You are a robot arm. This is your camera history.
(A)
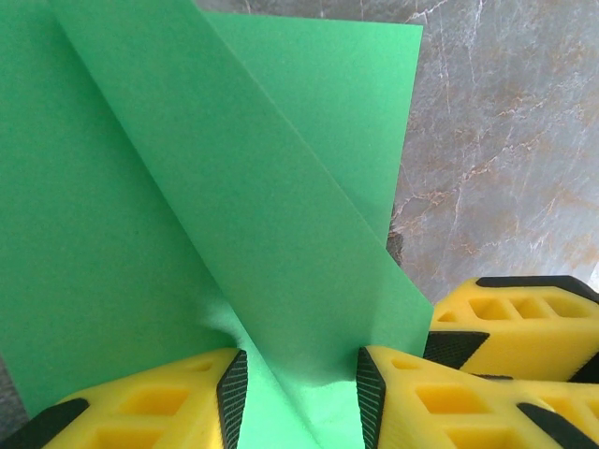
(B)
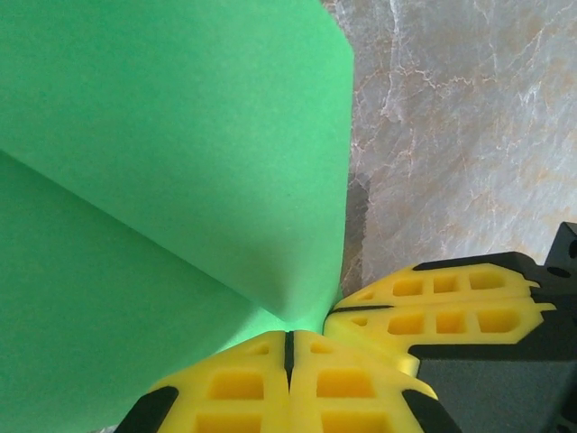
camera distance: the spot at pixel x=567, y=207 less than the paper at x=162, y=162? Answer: No.
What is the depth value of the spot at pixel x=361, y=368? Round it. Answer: 7 centimetres.
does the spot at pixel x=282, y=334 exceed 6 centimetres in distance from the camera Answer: Yes.
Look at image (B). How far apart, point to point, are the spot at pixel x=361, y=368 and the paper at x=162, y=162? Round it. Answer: 6 centimetres.
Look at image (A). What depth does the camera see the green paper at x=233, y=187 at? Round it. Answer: 6 centimetres.
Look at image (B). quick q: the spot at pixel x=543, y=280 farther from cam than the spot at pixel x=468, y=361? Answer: Yes.
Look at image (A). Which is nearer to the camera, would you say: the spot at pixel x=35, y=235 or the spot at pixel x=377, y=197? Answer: The spot at pixel x=35, y=235.
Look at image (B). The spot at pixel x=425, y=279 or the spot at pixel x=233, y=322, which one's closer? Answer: The spot at pixel x=233, y=322.
